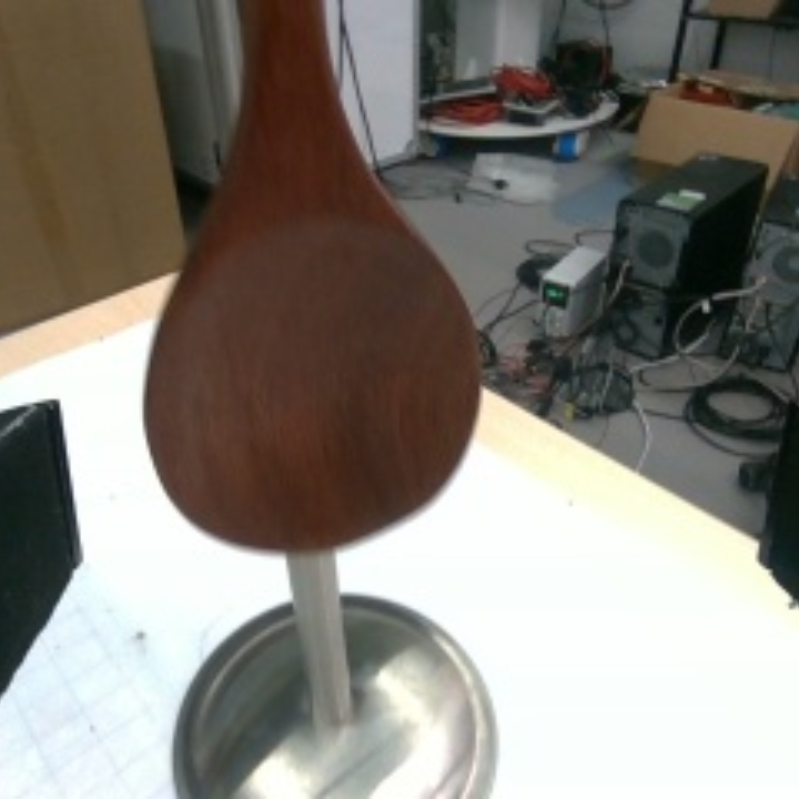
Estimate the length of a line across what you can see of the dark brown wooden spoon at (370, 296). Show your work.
Actual size: about 5.8 cm
Edge pixels: (194, 251), (469, 322)
Size in pixels = sqrt((469 - 194)^2 + (322 - 251)^2) = 284 px
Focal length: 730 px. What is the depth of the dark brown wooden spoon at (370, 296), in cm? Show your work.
Distance = focal length * actual size / size in pixels = 730 * 5.8 / 284 = 14.9 cm
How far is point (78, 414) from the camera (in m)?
0.55
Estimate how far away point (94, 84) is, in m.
1.80
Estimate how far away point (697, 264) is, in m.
1.61
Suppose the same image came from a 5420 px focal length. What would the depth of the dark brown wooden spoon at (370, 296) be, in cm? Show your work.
Distance = focal length * actual size / size in pixels = 5420 * 5.8 / 284 = 110.7 cm
